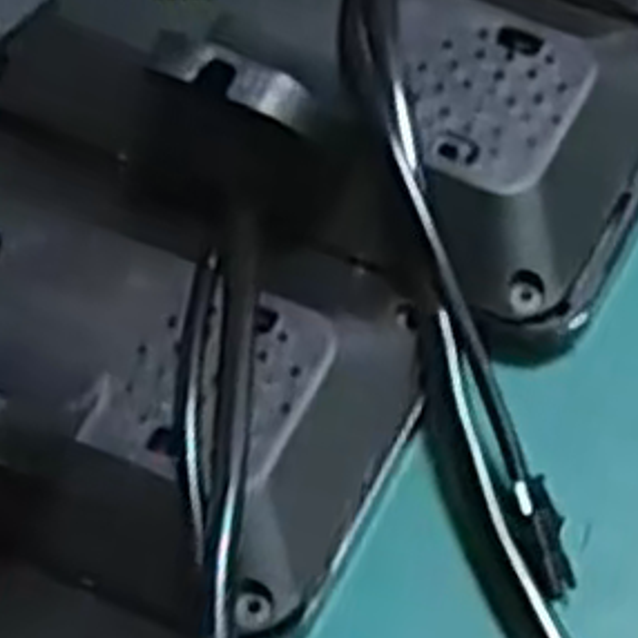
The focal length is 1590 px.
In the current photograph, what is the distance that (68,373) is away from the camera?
1.114 ft

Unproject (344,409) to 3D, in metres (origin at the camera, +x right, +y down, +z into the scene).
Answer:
(0.005, 0.019, 0.341)

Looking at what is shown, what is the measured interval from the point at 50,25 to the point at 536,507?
16.7 centimetres

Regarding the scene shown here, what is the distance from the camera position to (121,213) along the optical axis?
379 mm

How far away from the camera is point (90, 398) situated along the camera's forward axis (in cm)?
33.7

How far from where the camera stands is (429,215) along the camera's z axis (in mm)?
355

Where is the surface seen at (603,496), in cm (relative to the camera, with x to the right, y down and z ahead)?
(6.3, 3.9, 34.7)

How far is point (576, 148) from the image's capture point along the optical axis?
0.368 m

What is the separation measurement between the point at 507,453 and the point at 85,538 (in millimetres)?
94

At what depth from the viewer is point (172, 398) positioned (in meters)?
0.342

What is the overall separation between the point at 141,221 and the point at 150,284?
0.076 feet

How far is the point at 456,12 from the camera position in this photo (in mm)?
384

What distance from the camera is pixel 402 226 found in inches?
14.05

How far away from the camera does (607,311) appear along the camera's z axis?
0.372 metres

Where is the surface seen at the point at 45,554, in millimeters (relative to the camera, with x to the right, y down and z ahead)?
(-58, 50, 346)

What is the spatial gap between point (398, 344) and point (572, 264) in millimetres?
46

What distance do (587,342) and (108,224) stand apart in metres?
0.114
